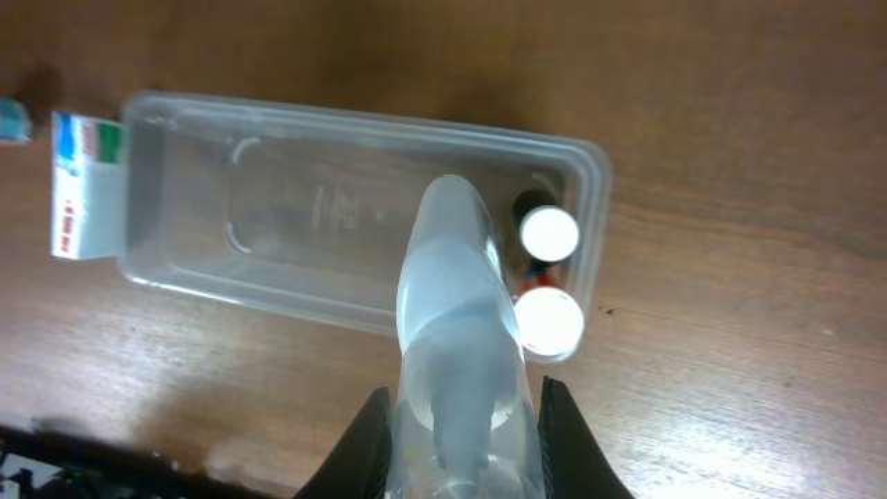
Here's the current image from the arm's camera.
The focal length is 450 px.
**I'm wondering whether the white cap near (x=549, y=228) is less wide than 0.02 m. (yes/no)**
No

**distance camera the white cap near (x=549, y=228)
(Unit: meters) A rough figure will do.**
0.24

